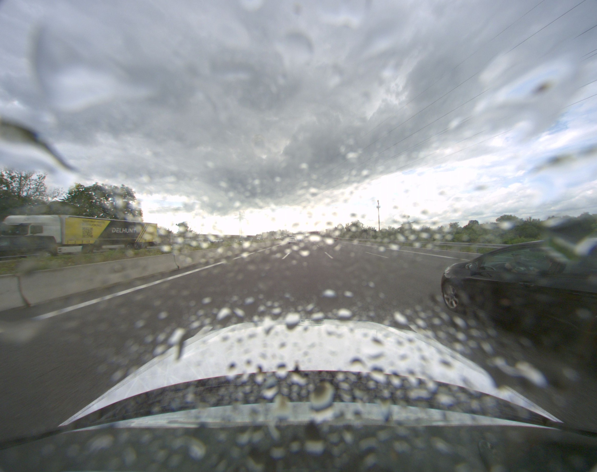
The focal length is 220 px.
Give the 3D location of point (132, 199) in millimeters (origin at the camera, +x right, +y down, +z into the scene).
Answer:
(-36895, -7538, 48442)

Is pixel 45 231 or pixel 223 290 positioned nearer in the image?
pixel 223 290

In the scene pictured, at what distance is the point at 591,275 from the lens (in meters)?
2.52

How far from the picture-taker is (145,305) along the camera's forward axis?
518 centimetres

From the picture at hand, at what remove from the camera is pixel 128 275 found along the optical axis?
8.22 meters

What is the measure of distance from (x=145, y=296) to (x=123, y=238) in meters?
29.7

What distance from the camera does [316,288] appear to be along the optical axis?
6.65 m

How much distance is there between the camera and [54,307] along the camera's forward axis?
17.1 ft

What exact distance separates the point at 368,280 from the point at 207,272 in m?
7.01

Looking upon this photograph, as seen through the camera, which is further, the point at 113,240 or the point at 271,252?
the point at 113,240

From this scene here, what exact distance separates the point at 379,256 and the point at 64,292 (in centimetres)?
1612

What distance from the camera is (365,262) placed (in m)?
12.6

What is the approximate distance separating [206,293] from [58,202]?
52773 mm

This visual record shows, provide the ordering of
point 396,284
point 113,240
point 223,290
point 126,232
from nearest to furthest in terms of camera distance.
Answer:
point 223,290 → point 396,284 → point 113,240 → point 126,232

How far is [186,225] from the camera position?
7083 centimetres

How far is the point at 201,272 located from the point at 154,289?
3202mm

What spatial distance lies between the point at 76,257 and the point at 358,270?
1260 centimetres

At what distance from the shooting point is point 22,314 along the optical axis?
473cm

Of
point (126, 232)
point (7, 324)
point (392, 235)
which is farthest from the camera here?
point (392, 235)

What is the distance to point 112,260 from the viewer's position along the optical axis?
9080 mm

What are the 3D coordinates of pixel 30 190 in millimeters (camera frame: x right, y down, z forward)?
(-41556, -6738, 34135)

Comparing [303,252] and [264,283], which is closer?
[264,283]

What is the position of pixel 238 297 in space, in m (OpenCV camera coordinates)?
(-1.66, 1.60, 5.75)
